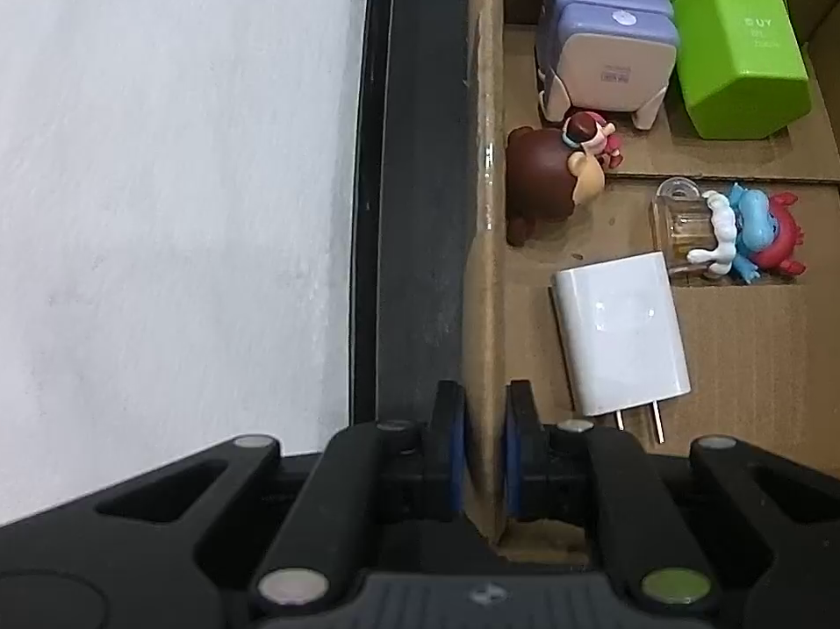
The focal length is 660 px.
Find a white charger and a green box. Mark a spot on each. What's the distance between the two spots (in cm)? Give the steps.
White charger: at (621, 337), depth: about 20.4 cm
Green box: at (743, 80), depth: about 20.9 cm
Offset across the image: about 9.8 cm
Depth offset = 20.9 - 20.4 = 0.5 cm
Total distance = sqrt(offset across the image^2 + depth offset^2) = sqrt(9.8^2 + 0.5^2) = 9.8 cm
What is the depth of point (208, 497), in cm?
7.7
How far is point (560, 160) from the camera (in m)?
0.21
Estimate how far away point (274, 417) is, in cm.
22.6
